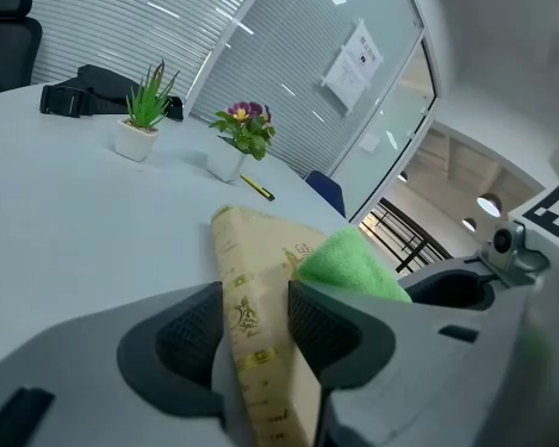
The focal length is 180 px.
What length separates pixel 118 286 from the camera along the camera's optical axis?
0.286 feet

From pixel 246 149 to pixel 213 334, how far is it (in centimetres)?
25.8

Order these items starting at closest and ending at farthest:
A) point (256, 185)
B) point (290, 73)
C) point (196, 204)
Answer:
point (196, 204) → point (256, 185) → point (290, 73)

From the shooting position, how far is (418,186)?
2712mm

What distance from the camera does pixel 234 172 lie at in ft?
0.992

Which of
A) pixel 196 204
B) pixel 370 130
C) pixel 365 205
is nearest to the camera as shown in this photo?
pixel 196 204

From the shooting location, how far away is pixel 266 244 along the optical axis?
0.505ft

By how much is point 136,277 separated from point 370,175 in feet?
6.495

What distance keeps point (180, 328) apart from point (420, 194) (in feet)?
11.916

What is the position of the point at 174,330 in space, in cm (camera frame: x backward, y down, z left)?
(-6.7, 4.9, 4.4)

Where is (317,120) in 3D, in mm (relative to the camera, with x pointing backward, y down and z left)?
(-961, -599, -242)

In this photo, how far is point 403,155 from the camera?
1.672 metres

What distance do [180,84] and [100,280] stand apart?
77.8 cm

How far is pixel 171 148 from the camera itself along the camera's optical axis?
0.936 feet

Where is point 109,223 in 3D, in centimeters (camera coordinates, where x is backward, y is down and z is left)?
(-10.9, 0.5, 13.8)

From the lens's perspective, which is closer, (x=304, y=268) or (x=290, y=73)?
(x=304, y=268)

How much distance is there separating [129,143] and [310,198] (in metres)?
0.538

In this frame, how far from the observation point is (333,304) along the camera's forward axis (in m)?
0.087

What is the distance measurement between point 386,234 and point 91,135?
319.8 cm

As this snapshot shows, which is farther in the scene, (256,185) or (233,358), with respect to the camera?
(256,185)

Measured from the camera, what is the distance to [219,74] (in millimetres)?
566

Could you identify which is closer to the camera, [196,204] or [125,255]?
[125,255]

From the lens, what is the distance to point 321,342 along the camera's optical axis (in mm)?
89
